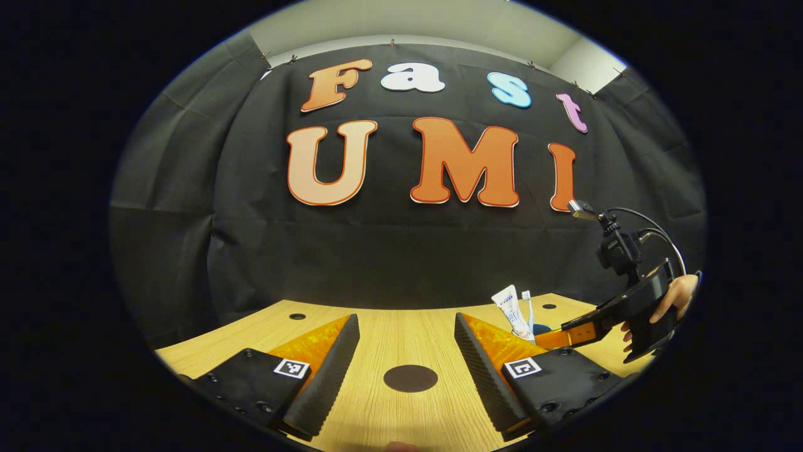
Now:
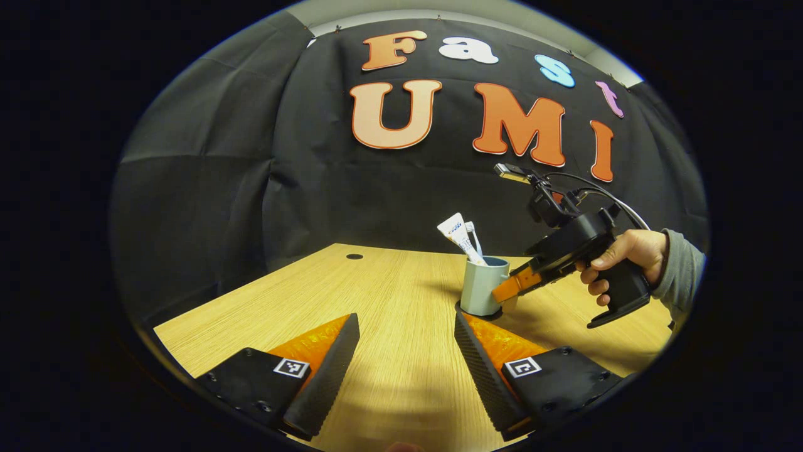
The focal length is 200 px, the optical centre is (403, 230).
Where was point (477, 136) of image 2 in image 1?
[415, 184]
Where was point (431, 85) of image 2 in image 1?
[366, 126]
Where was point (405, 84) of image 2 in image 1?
[340, 127]
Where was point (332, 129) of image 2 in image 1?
[271, 181]
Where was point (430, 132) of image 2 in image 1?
[363, 185]
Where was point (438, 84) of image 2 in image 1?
[373, 125]
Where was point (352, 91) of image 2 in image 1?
[289, 138]
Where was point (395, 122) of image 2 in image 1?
[329, 173]
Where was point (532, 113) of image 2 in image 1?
[479, 147]
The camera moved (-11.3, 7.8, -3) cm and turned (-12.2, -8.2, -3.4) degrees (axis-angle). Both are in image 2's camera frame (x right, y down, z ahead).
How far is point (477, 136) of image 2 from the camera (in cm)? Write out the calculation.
Same point in image 1: (415, 184)
Lens distortion: too large to triangulate
Estimated depth ≈ 56.3 cm
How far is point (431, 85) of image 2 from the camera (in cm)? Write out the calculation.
Same point in image 1: (366, 126)
Lens distortion: too large to triangulate
Estimated depth ≈ 52.4 cm
